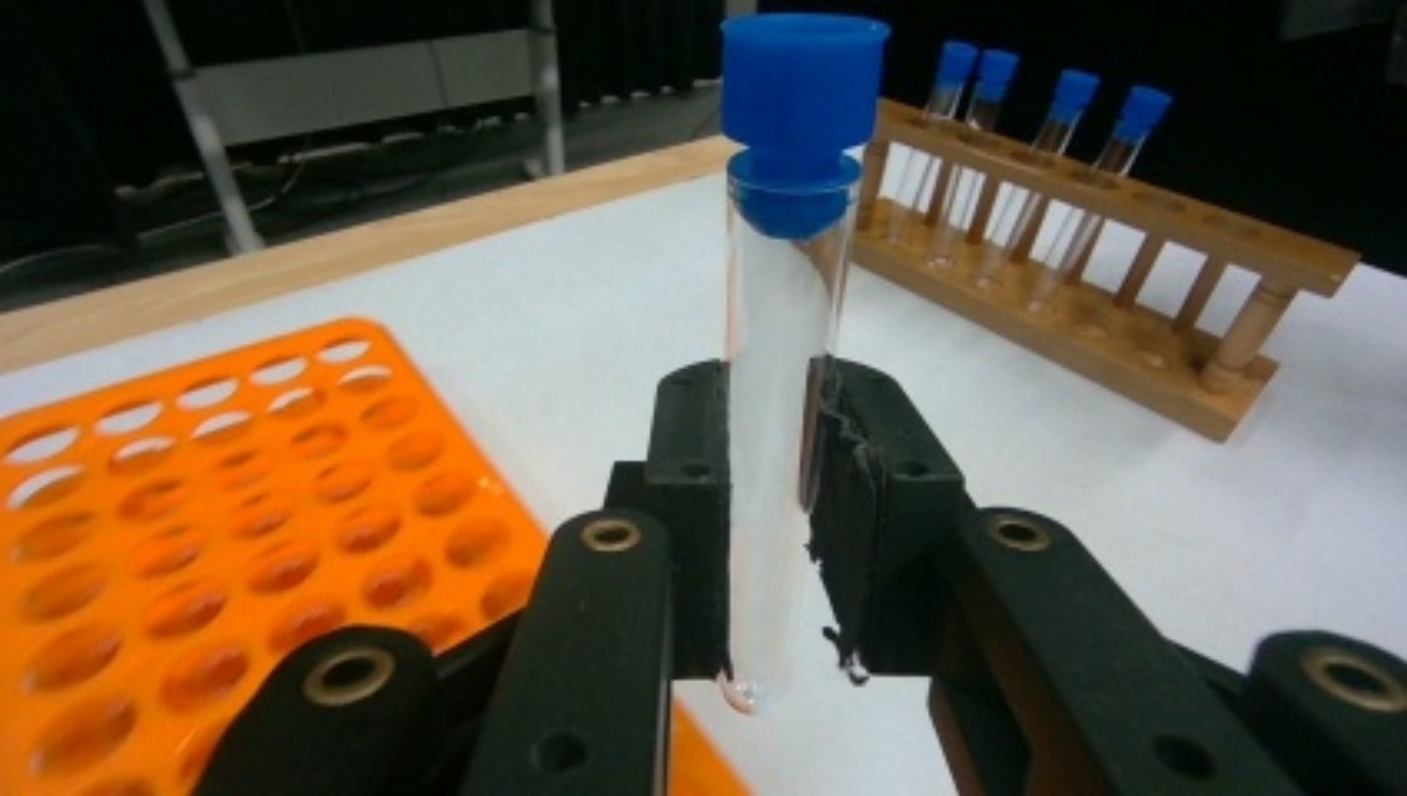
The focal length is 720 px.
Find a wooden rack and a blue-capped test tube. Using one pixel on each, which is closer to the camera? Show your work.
Wooden rack: at (1192, 373), depth ≈ 34.3 cm
Blue-capped test tube: at (1146, 104), depth ≈ 30.6 cm
Depths: 30.6 < 34.3
Closer: blue-capped test tube
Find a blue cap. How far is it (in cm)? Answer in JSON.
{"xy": [1076, 84], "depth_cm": 32.6}
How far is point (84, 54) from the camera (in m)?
1.553
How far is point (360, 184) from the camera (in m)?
1.879
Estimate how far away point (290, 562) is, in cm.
19.3
